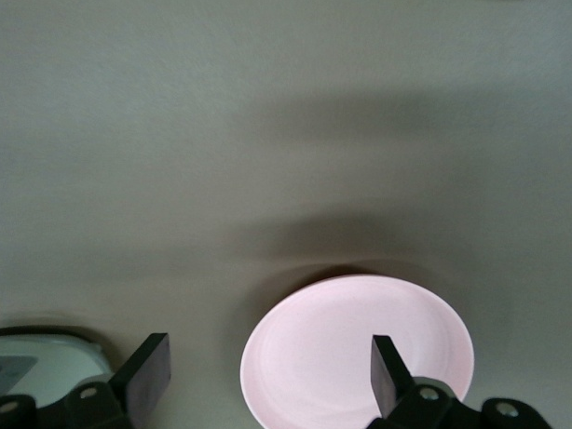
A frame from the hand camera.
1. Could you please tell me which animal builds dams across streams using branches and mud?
Beavers build dams across streams using branches and mud.
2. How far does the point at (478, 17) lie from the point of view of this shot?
24.6cm
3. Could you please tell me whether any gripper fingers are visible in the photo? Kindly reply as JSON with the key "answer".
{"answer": "yes"}
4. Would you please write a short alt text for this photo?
A pale pink plate and part of a whitish object lie on a plain grey surface beneath two black gripper fingers.
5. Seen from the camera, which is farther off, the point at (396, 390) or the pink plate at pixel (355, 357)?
the pink plate at pixel (355, 357)
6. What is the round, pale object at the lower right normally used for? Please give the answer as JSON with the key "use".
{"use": "holding or serving food"}
